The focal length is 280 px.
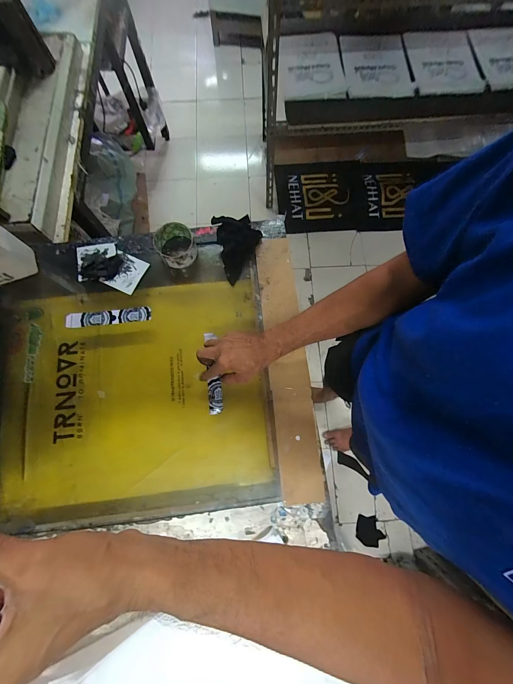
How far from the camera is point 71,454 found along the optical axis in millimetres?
555

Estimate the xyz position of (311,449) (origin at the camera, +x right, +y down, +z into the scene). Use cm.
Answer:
(10.3, 20.0, 52.2)

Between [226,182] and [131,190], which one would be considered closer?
[131,190]

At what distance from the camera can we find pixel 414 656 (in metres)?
0.208

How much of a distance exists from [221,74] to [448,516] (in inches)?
98.08

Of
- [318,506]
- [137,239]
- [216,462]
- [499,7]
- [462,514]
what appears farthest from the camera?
[499,7]

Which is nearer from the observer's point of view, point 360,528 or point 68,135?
point 68,135

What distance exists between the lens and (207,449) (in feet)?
1.837

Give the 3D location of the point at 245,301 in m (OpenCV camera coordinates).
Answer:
(-0.023, -0.085, 0.594)

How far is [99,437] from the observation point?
0.565 meters

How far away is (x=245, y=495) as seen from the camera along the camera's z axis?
20.60 inches

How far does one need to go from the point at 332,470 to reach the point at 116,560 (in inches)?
48.08

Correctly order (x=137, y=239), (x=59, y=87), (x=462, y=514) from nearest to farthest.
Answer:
(x=462, y=514), (x=137, y=239), (x=59, y=87)

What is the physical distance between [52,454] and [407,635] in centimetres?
61.9

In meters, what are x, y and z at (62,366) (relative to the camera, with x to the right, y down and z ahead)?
(-0.377, 0.048, 0.549)

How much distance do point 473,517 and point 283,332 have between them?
1.080 ft

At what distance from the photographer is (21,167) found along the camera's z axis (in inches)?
25.99

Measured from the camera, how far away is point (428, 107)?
3.629 feet

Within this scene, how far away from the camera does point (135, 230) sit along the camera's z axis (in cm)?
137.9

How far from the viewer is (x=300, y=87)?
113.6 centimetres

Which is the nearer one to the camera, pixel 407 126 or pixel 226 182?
pixel 407 126

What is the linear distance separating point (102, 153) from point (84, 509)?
1.343 m

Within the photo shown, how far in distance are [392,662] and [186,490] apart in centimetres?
41.4
